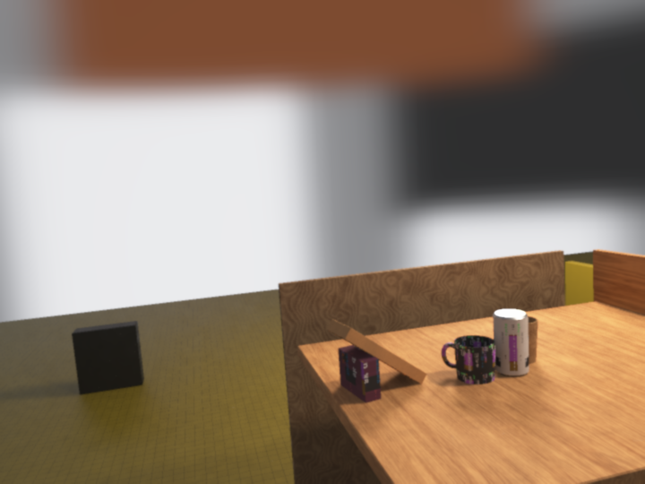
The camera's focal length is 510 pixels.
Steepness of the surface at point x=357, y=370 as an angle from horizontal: 90 deg
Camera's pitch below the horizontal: 7 deg
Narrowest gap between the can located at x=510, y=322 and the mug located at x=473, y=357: 0.9 cm
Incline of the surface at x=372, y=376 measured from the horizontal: 90 deg
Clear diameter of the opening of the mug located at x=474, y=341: 7.5 cm
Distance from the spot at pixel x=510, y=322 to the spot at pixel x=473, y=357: 10.2 cm
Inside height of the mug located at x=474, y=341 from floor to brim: 6.9 cm
